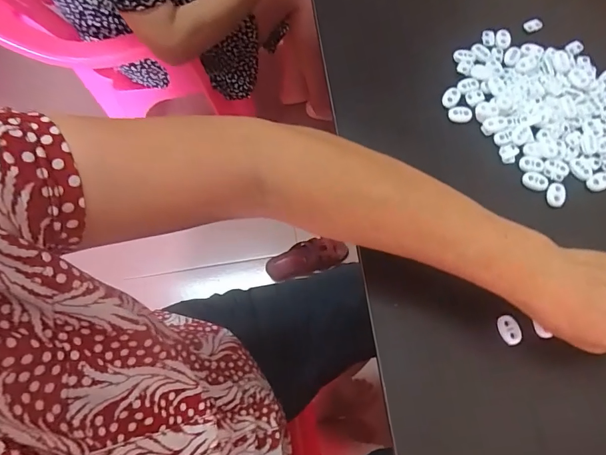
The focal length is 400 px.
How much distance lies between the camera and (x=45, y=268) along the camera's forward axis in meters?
0.210

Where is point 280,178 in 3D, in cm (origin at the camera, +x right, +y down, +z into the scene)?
(-1.4, -3.1, 25.7)

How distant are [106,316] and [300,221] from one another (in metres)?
0.127

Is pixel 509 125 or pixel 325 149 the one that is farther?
pixel 509 125

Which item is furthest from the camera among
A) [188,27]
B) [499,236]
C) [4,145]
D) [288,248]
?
[288,248]

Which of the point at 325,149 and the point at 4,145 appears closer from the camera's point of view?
the point at 4,145

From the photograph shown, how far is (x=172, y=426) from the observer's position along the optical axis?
274 millimetres

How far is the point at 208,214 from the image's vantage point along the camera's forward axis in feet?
0.885

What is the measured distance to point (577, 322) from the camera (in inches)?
9.50

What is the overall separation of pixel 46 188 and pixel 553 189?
1.246 feet

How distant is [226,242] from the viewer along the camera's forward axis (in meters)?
1.123

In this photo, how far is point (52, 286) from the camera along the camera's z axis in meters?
0.215

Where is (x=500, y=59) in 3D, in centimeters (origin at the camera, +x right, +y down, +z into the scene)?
(21.0, -17.8, 41.2)

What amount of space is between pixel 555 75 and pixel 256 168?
33.3cm

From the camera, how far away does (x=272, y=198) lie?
0.861 feet

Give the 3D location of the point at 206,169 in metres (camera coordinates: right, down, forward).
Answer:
(-0.060, -0.036, 0.258)

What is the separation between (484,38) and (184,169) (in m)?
0.353

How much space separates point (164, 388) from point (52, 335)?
84mm

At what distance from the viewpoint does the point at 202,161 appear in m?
0.256

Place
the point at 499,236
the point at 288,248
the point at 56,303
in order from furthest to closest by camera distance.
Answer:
the point at 288,248 → the point at 499,236 → the point at 56,303

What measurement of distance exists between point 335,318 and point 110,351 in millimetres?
344

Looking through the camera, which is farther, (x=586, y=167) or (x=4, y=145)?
(x=586, y=167)

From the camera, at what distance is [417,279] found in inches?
14.35
